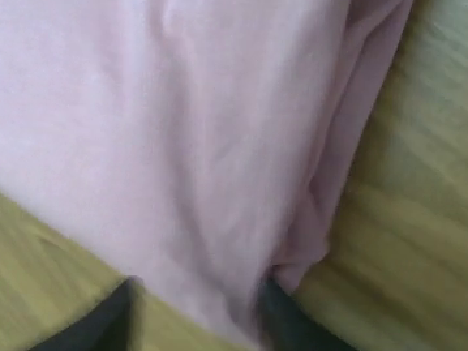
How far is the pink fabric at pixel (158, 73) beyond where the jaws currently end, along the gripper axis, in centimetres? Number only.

5.0

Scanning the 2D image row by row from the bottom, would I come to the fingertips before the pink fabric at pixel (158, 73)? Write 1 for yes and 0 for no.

1

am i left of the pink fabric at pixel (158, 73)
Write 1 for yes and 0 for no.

0

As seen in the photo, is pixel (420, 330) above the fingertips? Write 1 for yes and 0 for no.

0

